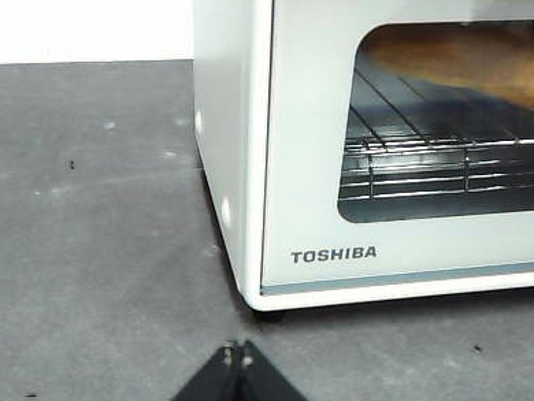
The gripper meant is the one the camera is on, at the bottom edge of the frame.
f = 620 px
Q1. how far ahead along the gripper direction is the oven at 484,81
A1. Approx. 21.8 cm

Q2. quick check: the oven at 484,81 left or right of the tool tip
A2. Right

Q3. Determine the vertical component, in the gripper camera image, of the oven at 484,81's offset from the gripper's pointing line.
A3. Up by 3.4 cm

